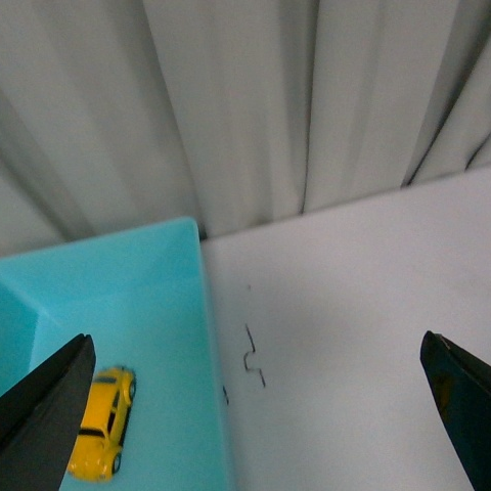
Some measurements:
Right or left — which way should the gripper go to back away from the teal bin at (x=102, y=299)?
right

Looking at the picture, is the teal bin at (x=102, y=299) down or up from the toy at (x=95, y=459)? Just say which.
up

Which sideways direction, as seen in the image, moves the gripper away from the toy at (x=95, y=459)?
right

